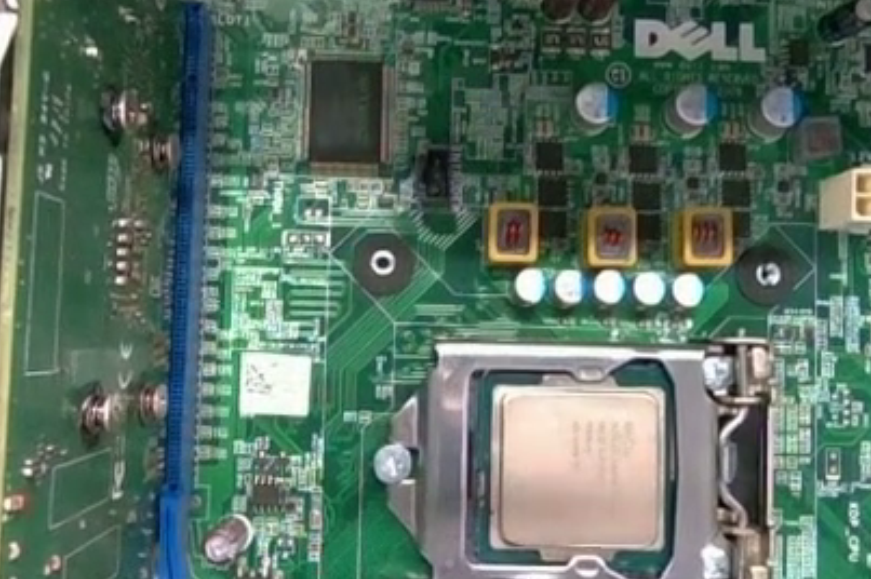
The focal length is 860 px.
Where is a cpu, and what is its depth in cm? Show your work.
Pixel: (580, 450)
Opposite edges: (496, 469), (664, 469)
Size in pixels = 664 − 496 = 168 px
True size ≈ 3.1 cm
Depth = focal length × true size / size in pixels = 860 × 3.1 / 168 = 15.9 cm
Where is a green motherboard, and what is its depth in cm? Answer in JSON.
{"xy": [429, 42], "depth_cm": 16.7}
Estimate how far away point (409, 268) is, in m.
0.16
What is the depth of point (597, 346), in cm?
15.9
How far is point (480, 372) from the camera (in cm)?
16.0
